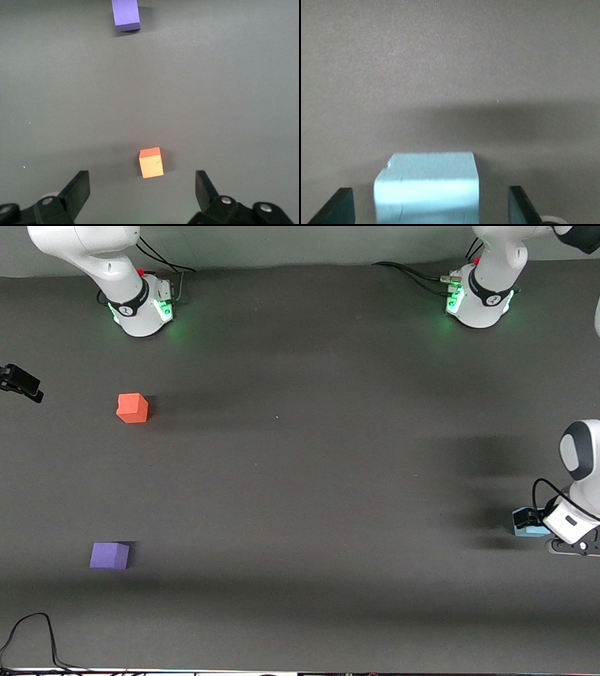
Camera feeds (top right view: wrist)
Right now, the blue block @ column 428, row 207 is 2.8 cm from the gripper tips.
